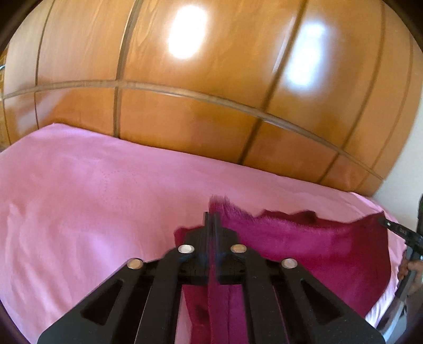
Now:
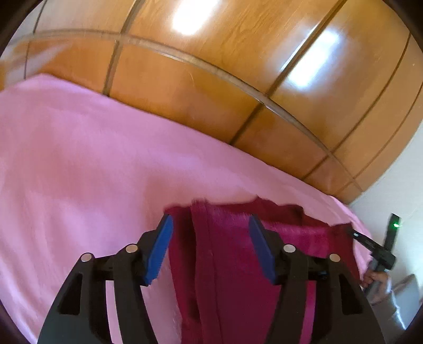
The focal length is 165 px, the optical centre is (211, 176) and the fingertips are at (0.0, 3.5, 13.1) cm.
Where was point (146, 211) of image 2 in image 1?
[160, 234]
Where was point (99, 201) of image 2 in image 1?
[121, 229]
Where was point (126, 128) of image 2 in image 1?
[138, 166]
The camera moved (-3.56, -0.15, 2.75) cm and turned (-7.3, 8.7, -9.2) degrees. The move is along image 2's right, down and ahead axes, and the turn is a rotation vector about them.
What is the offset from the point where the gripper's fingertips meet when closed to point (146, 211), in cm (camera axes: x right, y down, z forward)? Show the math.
Same point in image 1: (160, 234)
Lens distortion: small
With the camera's turn undone = (160, 234) rotated by (7.3, -8.7, 9.2) degrees = (126, 203)
Shift in x = 126 - 146 = -20 px
Pixels from centre = 126 - 211 = -85 px
Depth = (focal length * move right - pixels from centre * move ahead) / shift = (165 * (-3.56) - (-85) * 2.75) / (-20) = (-587.4 - (-233.75)) / (-20) = -353.65 / (-20) = 17.7 cm
Right of the camera: about -7.4 cm
Down from the camera: about 4.0 cm
Offset = (right, down, depth) - fingertips = (-7.4, 4.0, 17.7) - (0.0, 3.5, 13.1) = (-7.4, 0.5, 4.6) cm
Between the fingers? no
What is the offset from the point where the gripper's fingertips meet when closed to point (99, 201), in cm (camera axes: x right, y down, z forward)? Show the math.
Same point in image 1: (121, 229)
Lens distortion: too large to triangulate
Estimated depth: about 15.5 cm
Right of the camera: about -12.7 cm
Down from the camera: about 2.9 cm
Offset = (right, down, depth) - fingertips = (-12.7, 2.9, 15.5) - (0.0, 3.5, 13.1) = (-12.7, -0.6, 2.4) cm
Between the fingers? no
